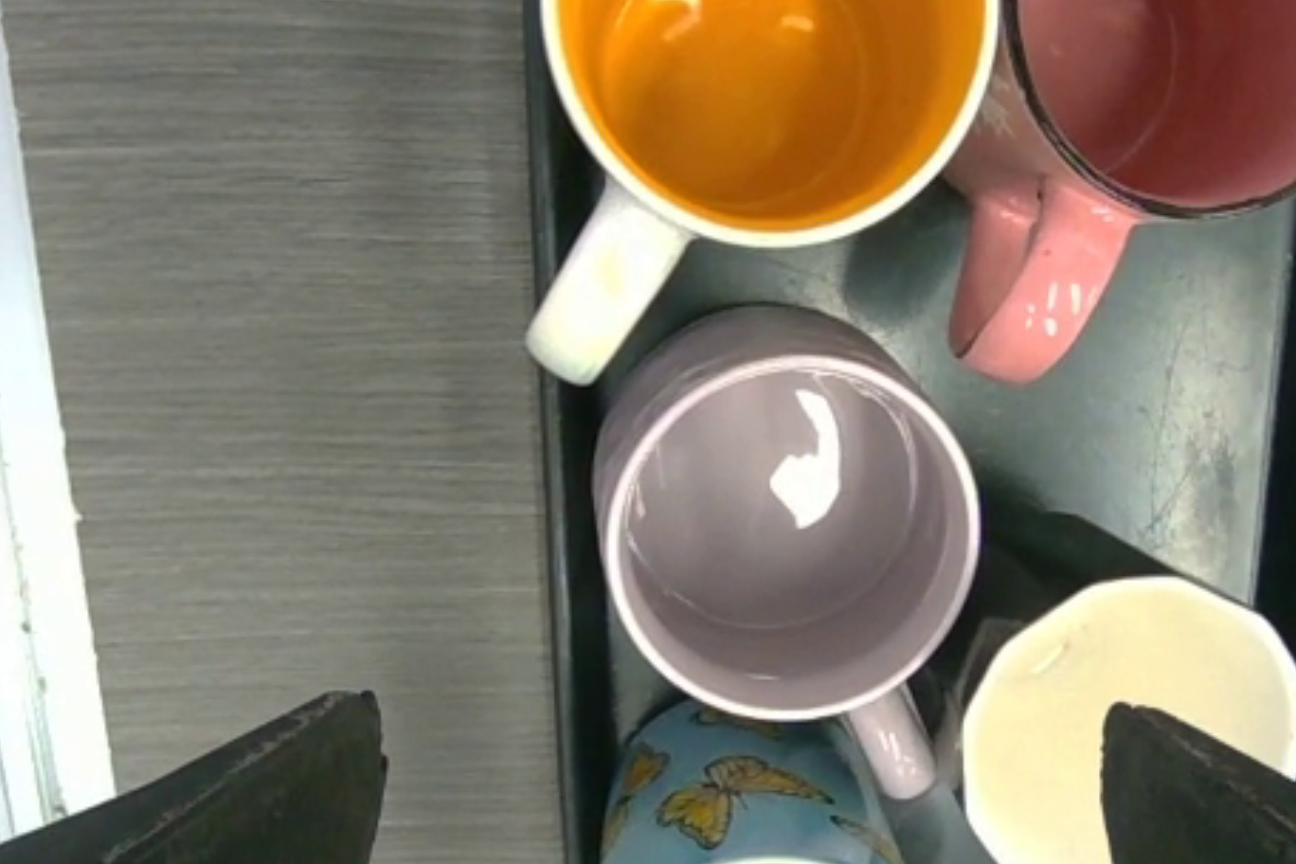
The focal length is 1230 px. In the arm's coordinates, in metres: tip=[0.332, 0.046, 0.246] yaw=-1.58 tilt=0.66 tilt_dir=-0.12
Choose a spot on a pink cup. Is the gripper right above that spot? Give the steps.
Pink cup: pixel (1215, 1)
Going straight down, the gripper lands at: (684, 466)
Error right in the image ≈ 0.137 m
Error up in the image ≈ 0.124 m
Image right, in the arm's axes = (cos(yaw), sin(yaw)) = (cos(-1.58), sin(-1.58)) = (-0.009, -1.000)
Image up, in the arm's axes = (-sin(yaw), cos(yaw)) = (1.000, -0.009)
Move = error right × image right + error up × image up = 0.137 × (-0.009, -1.000) + 0.124 × (1.000, -0.009) = (0.123, -0.138) m
New position = tip + move = (0.332, 0.046) + (0.123, -0.138) = (0.455, -0.092) m
Length of the move = √(0.123² + (-0.138)²) = 0.185 m
Lined up (within 0.02 m)? 0.185 ≥ 0.02, so no
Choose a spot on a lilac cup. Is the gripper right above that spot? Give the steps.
Lilac cup: pixel (780, 470)
Going straight down, the gripper lands at: (684, 466)
Error right in the image ≈ 0.029 m
Error up in the image ≈ -0.002 m
Image right, in the arm's axes = (cos(yaw), sin(yaw)) = (cos(-1.58), sin(-1.58)) = (-0.009, -1.000)
Image up, in the arm's axes = (-sin(yaw), cos(yaw)) = (1.000, -0.009)
Move = error right × image right + error up × image up = 0.029 × (-0.009, -1.000) + (-0.002) × (1.000, -0.009) = (-0.002, -0.029) m
New position = tip + move = (0.332, 0.046) + (-0.002, -0.029) = (0.330, 0.017) m
Length of the move = √((-0.002)² + (-0.029)²) = 0.029 m
Lined up (within 0.02 m)? 0.029 ≥ 0.02, so no
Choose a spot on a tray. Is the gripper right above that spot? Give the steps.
Tray: pixel (1180, 436)
Going straight down, the gripper lands at: (684, 466)
Error right in the image ≈ 0.156 m
Error up in the image ≈ 0.006 m
Image right, in the arm's axes = (cos(yaw), sin(yaw)) = (cos(-1.58), sin(-1.58)) = (-0.009, -1.000)
Image up, in the arm's axes = (-sin(yaw), cos(yaw)) = (1.000, -0.009)
Move = error right × image right + error up × image up = 0.156 × (-0.009, -1.000) + 0.006 × (1.000, -0.009) = (0.005, -0.156) m
New position = tip + move = (0.332, 0.046) + (0.005, -0.156) = (0.337, -0.110) m
Length of the move = √(0.005² + (-0.156)²) = 0.156 m
Lined up (within 0.02 m)? 0.156 ≥ 0.02, so no
